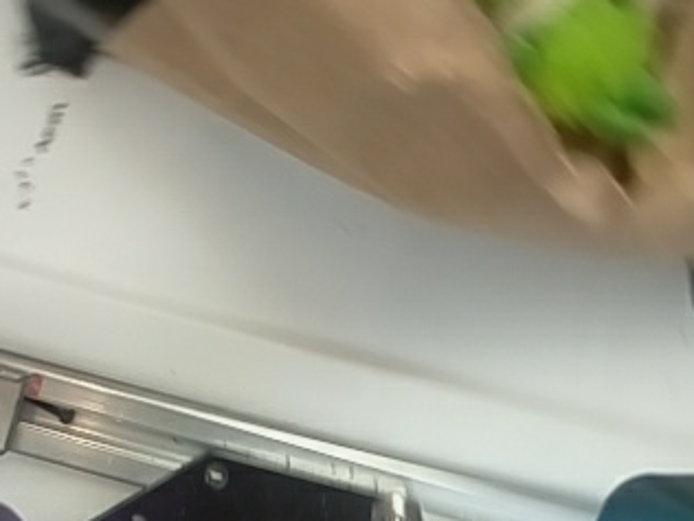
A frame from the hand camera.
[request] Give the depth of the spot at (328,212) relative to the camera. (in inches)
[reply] Approx. 9.2 inches
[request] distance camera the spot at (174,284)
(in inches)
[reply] Approx. 9.0 inches
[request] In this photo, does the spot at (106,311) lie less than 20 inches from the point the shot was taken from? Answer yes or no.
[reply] Yes
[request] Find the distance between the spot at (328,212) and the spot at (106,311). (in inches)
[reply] Approx. 3.0 inches
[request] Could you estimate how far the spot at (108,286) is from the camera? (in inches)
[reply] Approx. 8.9 inches
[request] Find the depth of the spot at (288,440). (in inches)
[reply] Approx. 8.9 inches
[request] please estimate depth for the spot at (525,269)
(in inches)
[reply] Approx. 9.3 inches
